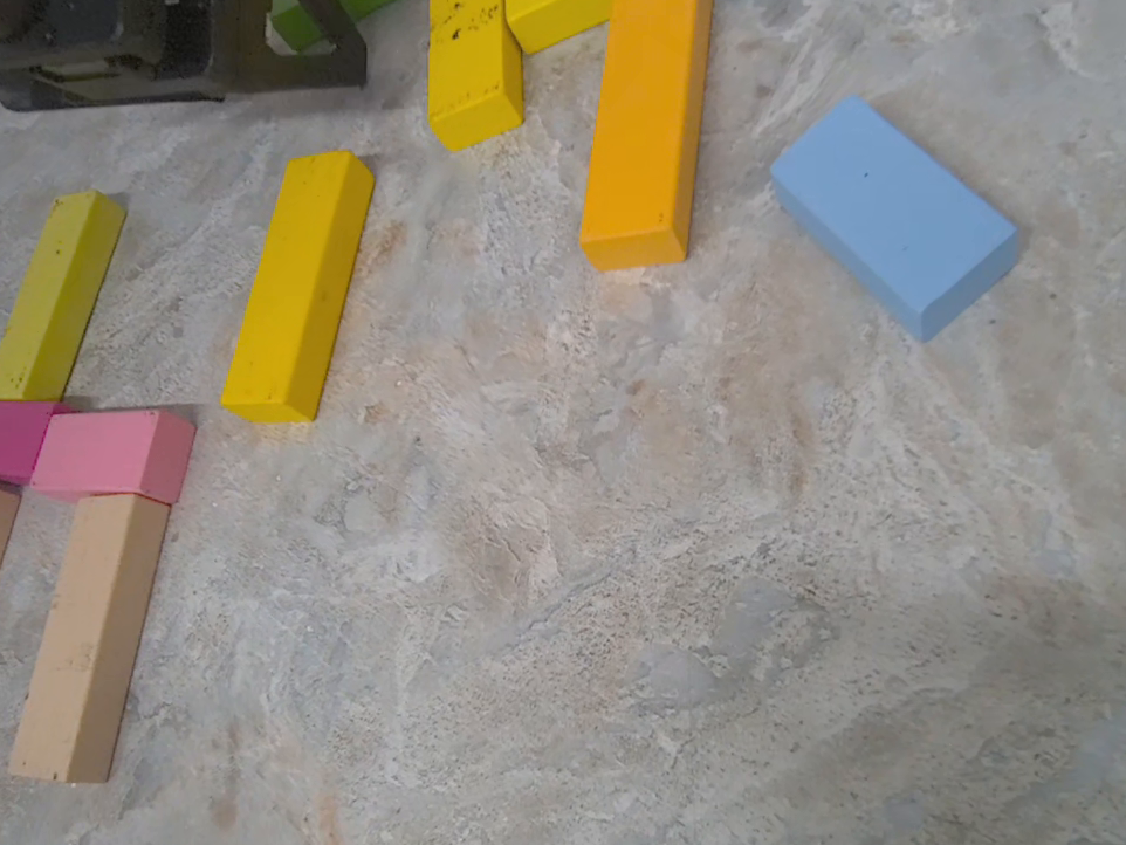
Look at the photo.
(1) What's the end-to-end length of the light-blue block at (867, 193)? (in cm) Answer in JSON.
Solution: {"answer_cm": 6.2}
(2) Could you figure out which of the pink block at (111, 452) and the light-blue block at (867, 193) is farther away? Answer in JSON.
Solution: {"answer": "pink block"}
